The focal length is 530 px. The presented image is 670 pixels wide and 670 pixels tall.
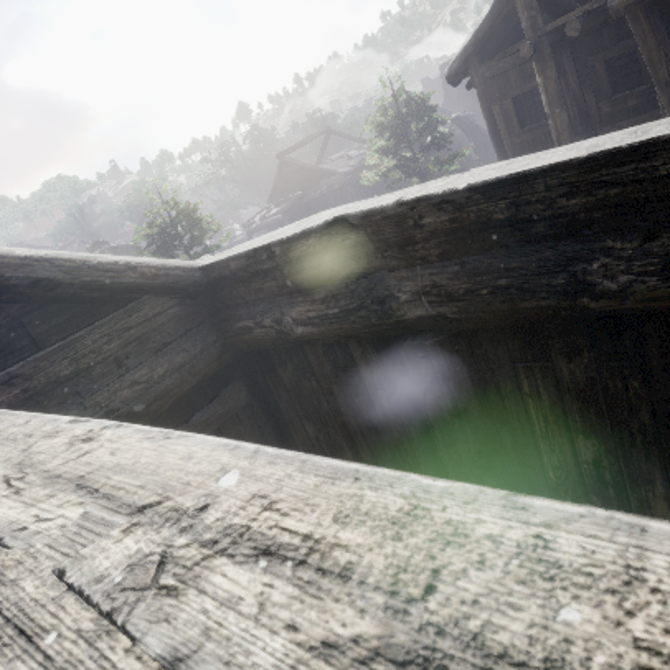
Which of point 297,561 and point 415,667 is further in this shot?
point 297,561

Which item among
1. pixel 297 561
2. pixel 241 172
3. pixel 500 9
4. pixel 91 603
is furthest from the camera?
pixel 241 172

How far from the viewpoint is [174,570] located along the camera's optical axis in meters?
0.84

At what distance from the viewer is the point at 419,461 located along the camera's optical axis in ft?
13.4

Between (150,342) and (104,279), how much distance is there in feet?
1.85

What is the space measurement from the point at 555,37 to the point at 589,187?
1205 centimetres

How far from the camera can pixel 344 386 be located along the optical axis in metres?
4.10

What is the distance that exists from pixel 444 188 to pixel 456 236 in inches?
10.1

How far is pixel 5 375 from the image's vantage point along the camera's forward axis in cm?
328

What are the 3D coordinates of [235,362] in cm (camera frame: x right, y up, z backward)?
(-86, -23, -471)

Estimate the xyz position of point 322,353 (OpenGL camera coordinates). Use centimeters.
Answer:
(-8, -13, -401)

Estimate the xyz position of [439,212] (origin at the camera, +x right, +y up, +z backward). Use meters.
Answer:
(0.54, 0.64, -2.67)

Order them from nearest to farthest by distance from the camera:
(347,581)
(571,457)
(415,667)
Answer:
(415,667) → (347,581) → (571,457)

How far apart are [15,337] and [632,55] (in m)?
18.6

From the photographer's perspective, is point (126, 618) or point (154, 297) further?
point (154, 297)

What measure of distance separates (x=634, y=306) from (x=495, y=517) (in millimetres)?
2004

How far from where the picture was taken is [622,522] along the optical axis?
0.59 m

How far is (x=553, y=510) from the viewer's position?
64 cm

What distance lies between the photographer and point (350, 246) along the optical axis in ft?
10.3

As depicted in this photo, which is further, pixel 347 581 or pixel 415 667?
pixel 347 581

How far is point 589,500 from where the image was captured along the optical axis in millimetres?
3303

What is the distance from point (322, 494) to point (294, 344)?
319 cm

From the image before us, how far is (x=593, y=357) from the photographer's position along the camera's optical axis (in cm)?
274
